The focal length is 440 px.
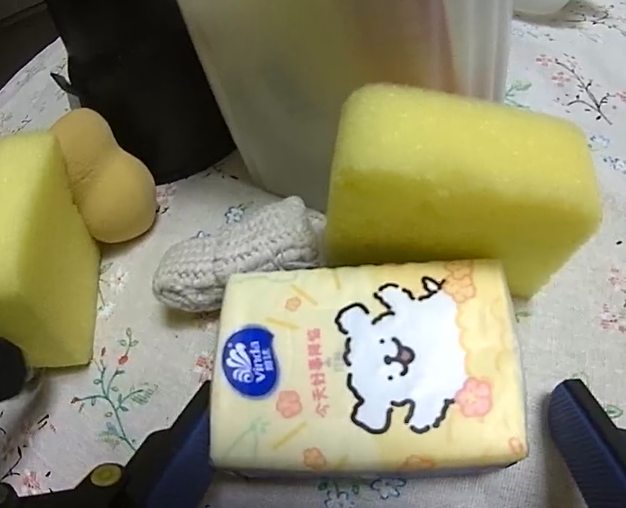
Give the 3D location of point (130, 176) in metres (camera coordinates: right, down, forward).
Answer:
(-0.070, -0.029, 0.155)

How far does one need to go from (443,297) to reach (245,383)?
0.051 metres

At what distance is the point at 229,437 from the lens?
0.094 metres

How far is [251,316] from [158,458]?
0.042 metres

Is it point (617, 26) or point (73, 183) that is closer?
point (73, 183)

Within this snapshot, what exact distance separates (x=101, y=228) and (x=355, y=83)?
4.24 inches

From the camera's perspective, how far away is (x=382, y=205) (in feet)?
0.310

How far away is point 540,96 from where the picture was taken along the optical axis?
177 mm

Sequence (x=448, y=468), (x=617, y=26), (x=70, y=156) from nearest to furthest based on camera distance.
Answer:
(x=448, y=468), (x=70, y=156), (x=617, y=26)

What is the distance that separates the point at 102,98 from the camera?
15.5cm

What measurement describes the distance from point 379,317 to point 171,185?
0.411 ft

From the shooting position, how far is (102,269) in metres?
0.166

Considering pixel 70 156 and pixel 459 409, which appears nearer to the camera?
pixel 459 409

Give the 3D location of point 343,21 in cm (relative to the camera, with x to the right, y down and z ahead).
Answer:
(0.6, -5.8, 9.9)

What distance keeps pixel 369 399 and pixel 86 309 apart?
11.0 cm

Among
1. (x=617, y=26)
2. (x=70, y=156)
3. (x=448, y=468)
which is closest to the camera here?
(x=448, y=468)

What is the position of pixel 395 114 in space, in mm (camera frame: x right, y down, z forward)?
(17, -31, 93)

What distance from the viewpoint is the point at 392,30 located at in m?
0.097

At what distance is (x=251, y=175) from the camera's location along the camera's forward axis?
17.2cm

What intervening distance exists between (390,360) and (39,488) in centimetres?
13.2

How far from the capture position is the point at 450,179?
0.088 metres

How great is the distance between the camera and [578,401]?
0.282ft
